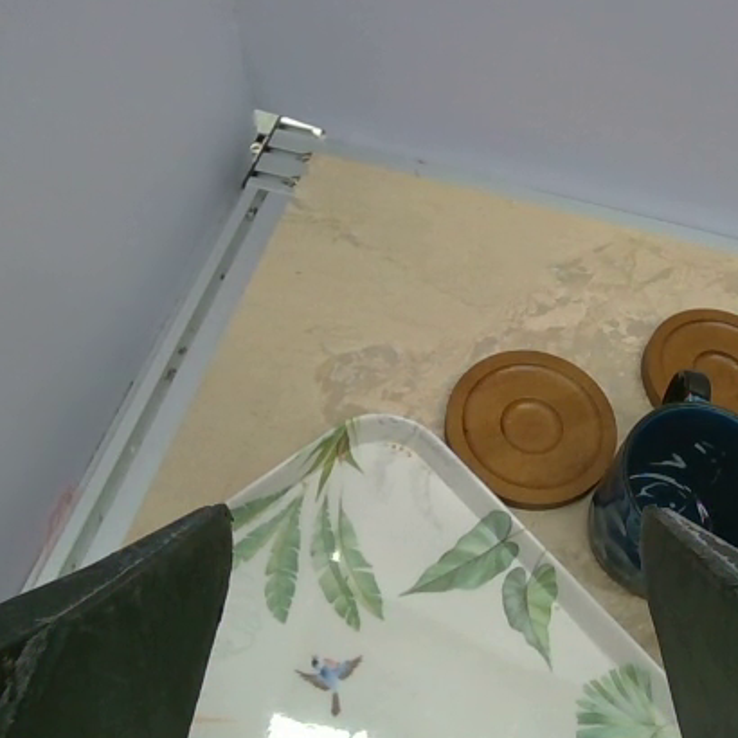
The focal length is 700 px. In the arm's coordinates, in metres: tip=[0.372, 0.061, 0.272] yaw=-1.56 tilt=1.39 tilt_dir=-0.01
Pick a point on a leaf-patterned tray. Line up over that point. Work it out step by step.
Leaf-patterned tray: at (414, 675)
Where the gripper would land: (402, 705)
Gap right in the image ~ 0.006 m
Gap up in the image ~ 0.015 m
Image right, in the arm's axes = (cos(yaw), sin(yaw)) = (cos(-1.56), sin(-1.56)) = (0.011, -1.000)
Image up, in the arm's axes = (-sin(yaw), cos(yaw)) = (1.000, 0.011)
Move = gap right * image right + gap up * image up = 0.006 * (0.011, -1.000) + 0.015 * (1.000, 0.011) = (0.015, -0.006) m
Goal = tip + move = (0.372, 0.061) + (0.015, -0.006) = (0.387, 0.055) m
Distance to move = sqrt(0.015**2 + (-0.006)**2) = 0.016 m
Lined up before moving (within 0.02 m)? 0.016 < 0.02, so yes
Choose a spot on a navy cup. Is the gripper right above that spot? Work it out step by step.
Navy cup: at (690, 459)
Where the gripper would land: (402, 705)
Gap right in the image ~ 0.156 m
Gap up in the image ~ 0.125 m
Image right, in the arm's axes = (cos(yaw), sin(yaw)) = (cos(-1.56), sin(-1.56)) = (0.011, -1.000)
Image up, in the arm's axes = (-sin(yaw), cos(yaw)) = (1.000, 0.011)
Move = gap right * image right + gap up * image up = 0.156 * (0.011, -1.000) + 0.125 * (1.000, 0.011) = (0.127, -0.155) m
Goal = tip + move = (0.372, 0.061) + (0.127, -0.155) = (0.499, -0.094) m
Distance to move = sqrt(0.127**2 + (-0.155)**2) = 0.200 m
Lined up (within 0.02 m)? 0.200 >= 0.02, so no
